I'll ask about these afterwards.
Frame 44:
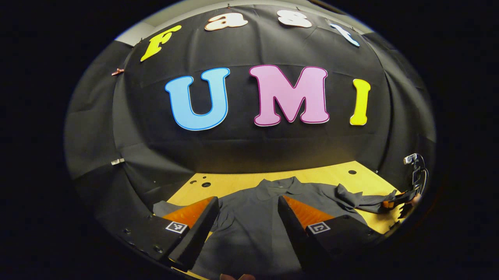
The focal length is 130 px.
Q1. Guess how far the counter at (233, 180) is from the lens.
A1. 65.9 centimetres.

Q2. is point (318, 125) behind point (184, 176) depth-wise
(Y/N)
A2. N.

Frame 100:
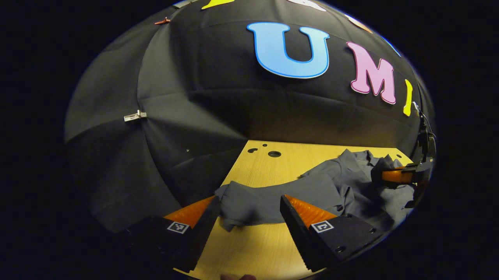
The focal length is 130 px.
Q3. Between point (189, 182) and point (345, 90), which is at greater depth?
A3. Point (189, 182).

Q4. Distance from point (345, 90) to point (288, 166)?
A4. 43.8 centimetres.

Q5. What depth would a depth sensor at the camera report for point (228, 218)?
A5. 21.7 centimetres.

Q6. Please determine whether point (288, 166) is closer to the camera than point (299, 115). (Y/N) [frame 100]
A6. Y.

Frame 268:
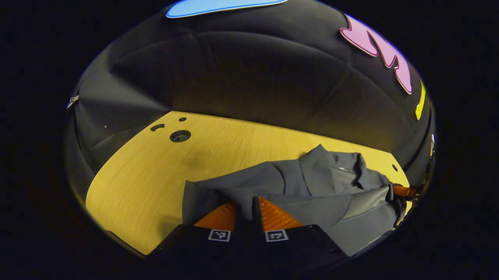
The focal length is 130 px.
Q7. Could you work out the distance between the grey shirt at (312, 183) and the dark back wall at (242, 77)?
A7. 28.3 centimetres.

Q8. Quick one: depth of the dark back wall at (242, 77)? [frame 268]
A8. 24.2 centimetres.

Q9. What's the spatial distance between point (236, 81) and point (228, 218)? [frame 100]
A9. 50.8 centimetres.

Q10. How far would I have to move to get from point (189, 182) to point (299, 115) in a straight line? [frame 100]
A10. 61.6 centimetres.

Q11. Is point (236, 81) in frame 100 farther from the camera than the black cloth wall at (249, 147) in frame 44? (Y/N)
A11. N.

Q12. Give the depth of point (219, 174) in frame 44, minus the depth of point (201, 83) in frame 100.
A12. 29.0 centimetres.

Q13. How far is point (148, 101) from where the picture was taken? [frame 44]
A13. 50.4 centimetres.

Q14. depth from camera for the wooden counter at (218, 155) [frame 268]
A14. 23.5 centimetres.

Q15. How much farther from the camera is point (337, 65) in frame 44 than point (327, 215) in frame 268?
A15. 25.5 centimetres.

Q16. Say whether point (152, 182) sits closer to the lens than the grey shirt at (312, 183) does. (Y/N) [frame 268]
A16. Y.

